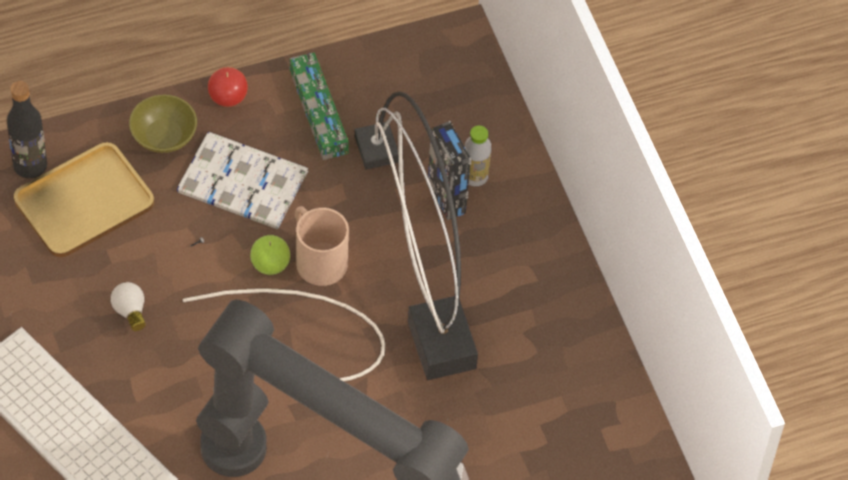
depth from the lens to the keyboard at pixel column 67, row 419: 4.80 m
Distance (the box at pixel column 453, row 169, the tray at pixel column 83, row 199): 0.65 m
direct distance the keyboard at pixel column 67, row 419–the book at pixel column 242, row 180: 0.55 m
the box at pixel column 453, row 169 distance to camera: 4.92 m
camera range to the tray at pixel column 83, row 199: 5.05 m
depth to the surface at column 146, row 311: 4.94 m
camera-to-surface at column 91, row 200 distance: 5.05 m
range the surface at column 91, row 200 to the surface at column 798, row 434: 1.45 m
